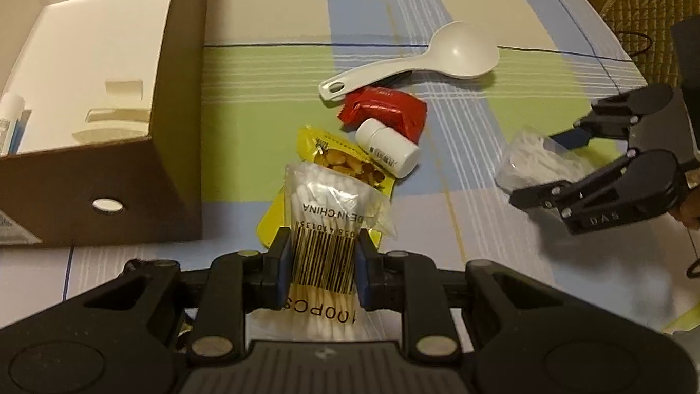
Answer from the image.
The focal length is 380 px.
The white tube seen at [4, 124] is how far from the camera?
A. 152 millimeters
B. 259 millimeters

B

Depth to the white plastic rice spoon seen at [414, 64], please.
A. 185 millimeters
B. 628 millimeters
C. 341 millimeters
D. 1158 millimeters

C

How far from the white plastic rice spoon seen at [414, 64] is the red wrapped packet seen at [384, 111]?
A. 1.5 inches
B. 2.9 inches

B

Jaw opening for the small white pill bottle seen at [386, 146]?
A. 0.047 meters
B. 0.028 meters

B

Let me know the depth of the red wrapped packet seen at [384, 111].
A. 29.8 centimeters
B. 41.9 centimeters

A

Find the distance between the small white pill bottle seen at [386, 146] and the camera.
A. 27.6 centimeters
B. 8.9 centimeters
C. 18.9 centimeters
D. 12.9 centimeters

A

